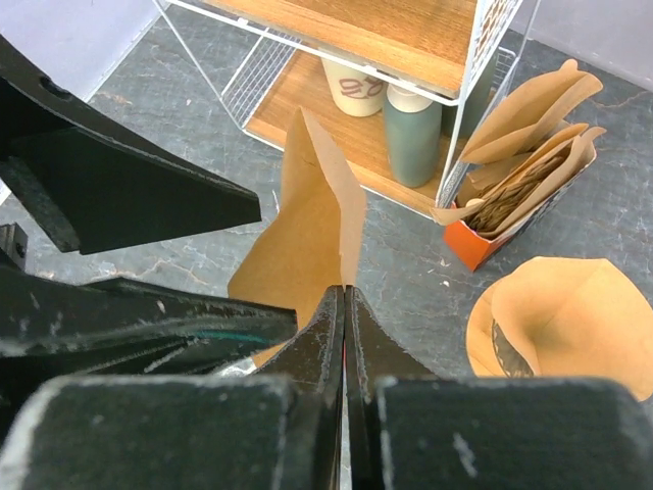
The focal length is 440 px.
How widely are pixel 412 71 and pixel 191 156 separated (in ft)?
1.338

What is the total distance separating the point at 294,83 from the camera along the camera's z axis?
2.030 ft

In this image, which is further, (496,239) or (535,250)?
(535,250)

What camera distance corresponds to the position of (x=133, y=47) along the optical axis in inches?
28.06

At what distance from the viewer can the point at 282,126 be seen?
605 millimetres

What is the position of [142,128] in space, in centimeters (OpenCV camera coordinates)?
(-27.1, -17.3, 66.3)

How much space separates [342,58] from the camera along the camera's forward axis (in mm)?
341

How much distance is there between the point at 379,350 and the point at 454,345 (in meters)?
0.438

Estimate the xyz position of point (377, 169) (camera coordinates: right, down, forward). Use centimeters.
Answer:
(6.5, -9.6, 56.0)

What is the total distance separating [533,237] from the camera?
51.0 centimetres

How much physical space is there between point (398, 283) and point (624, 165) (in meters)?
0.311

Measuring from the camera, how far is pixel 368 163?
1.852 ft

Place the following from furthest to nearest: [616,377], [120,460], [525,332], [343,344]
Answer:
[525,332]
[616,377]
[343,344]
[120,460]

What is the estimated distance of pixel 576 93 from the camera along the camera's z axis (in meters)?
0.367

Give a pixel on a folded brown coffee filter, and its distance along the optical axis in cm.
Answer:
(312, 230), 14.1 cm

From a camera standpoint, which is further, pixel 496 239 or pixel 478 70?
pixel 496 239

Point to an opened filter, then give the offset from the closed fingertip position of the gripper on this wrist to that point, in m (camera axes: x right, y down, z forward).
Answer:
[572,327], offset (0.183, 0.045, 0.177)

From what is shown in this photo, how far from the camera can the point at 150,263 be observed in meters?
0.599

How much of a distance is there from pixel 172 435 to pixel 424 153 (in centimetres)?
45.8
